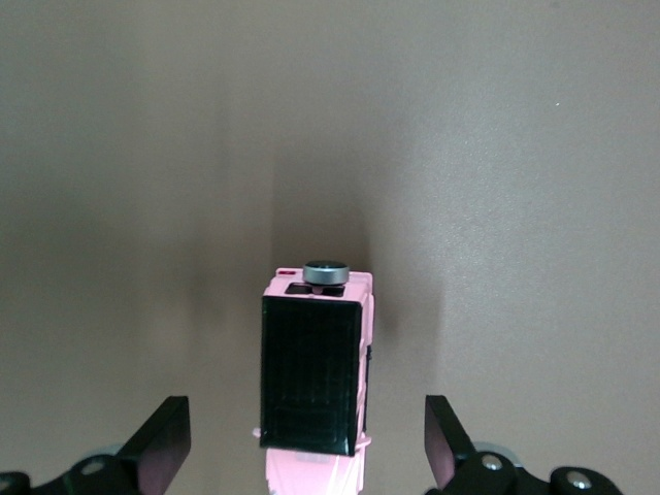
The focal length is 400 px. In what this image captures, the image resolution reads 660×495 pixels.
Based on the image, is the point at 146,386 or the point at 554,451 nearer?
the point at 554,451

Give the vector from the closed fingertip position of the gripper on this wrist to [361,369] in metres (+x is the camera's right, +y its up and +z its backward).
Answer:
(0.023, 0.011, -0.010)

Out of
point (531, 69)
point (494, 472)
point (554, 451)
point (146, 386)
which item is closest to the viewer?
point (494, 472)

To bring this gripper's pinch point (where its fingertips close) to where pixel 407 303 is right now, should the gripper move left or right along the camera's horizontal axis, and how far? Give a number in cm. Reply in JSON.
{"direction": "right", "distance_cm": 5.1}

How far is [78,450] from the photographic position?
0.250m

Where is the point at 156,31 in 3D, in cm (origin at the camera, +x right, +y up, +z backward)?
(-9.5, 11.9, -21.3)

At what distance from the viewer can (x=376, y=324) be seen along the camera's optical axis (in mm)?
220

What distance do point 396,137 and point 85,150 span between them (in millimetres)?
175

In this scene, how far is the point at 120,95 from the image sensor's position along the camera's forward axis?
0.220m

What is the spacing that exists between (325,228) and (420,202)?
0.052 metres

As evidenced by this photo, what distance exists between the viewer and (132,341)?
23.7 cm

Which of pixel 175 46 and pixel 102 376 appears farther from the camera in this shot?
pixel 102 376

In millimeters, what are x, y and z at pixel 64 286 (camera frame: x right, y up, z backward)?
(-161, -21, -238)

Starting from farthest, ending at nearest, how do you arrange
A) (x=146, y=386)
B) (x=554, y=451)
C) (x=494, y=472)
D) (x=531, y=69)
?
(x=146, y=386)
(x=554, y=451)
(x=531, y=69)
(x=494, y=472)

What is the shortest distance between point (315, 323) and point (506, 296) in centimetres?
11.0

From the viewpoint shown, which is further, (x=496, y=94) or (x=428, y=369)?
(x=428, y=369)

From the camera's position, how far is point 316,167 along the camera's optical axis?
213mm

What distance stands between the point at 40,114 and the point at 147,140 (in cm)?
6.6

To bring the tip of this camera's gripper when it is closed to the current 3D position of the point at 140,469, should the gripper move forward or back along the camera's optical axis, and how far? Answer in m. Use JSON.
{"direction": "back", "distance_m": 0.051}

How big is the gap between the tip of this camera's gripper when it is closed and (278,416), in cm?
1.6

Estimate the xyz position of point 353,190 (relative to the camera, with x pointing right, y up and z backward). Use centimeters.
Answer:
(1.1, 3.3, -21.2)

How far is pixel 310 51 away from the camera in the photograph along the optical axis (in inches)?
8.11

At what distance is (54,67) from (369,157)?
18.4cm

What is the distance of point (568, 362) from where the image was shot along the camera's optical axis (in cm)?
21.0

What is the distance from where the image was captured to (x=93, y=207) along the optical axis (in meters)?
0.230

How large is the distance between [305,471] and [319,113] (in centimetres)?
17.6

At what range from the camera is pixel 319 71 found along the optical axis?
0.207 metres
